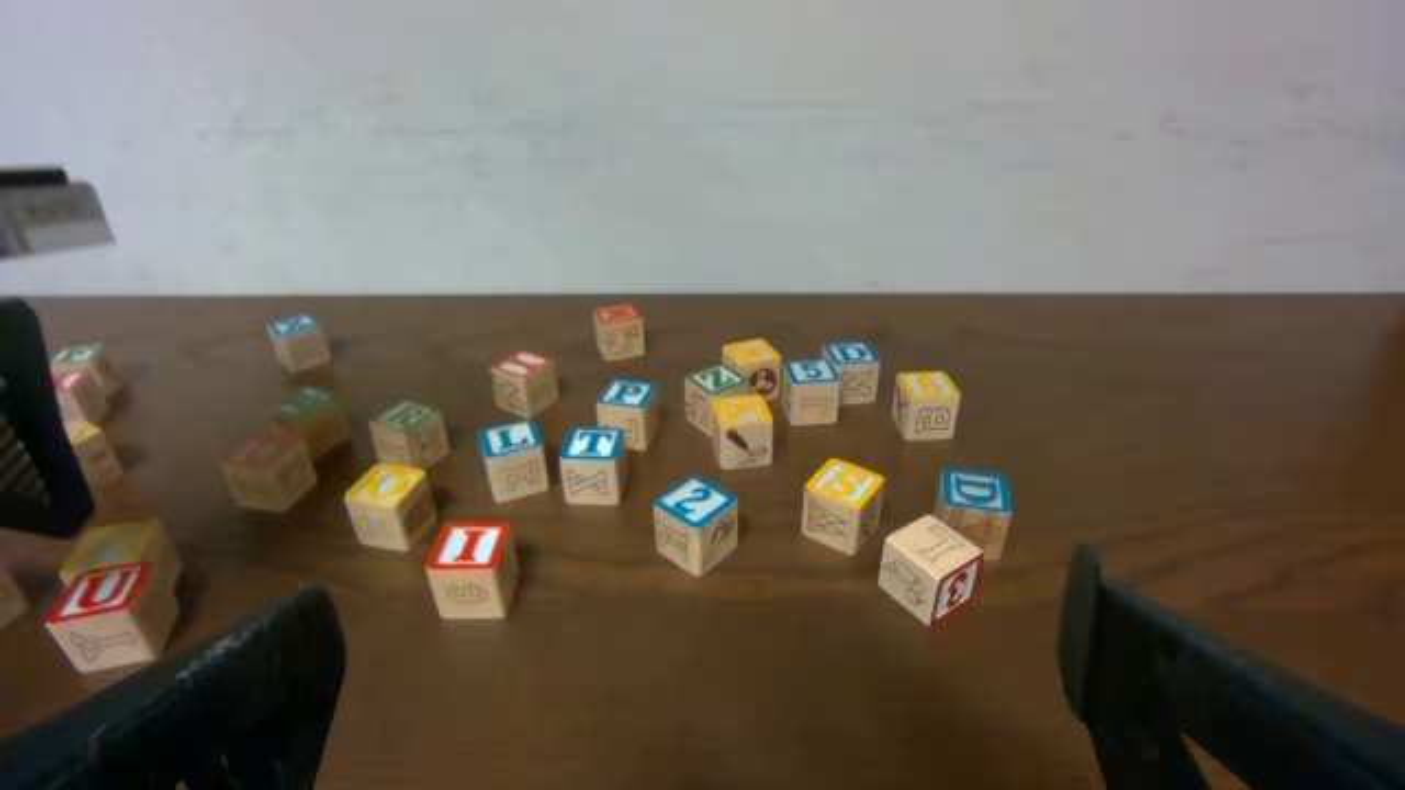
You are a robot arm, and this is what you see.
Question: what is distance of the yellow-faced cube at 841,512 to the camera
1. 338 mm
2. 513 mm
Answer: 1

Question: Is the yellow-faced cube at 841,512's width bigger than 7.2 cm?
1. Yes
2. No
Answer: 2

